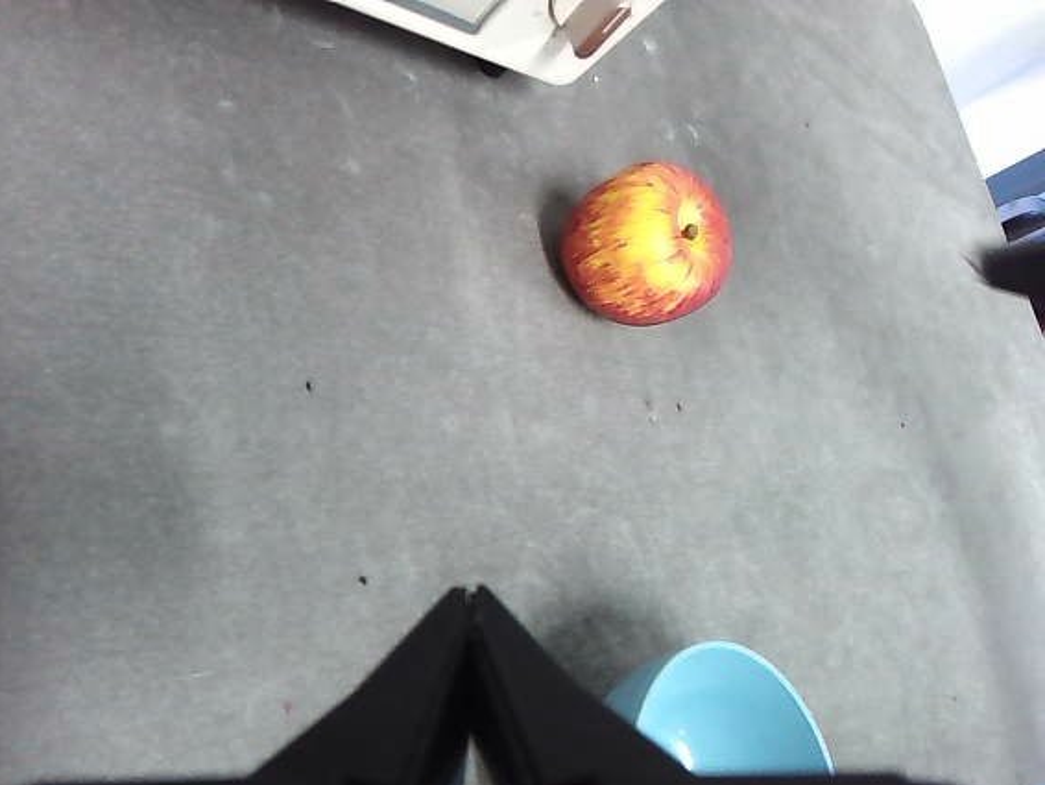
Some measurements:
[request] From this photo, how wide is the apple seen at [645, 241]?
[reply] ~3.2 inches
[request] Quick one: depth of the blue bowl seen at [709, 702]?
[reply] ~13.5 inches
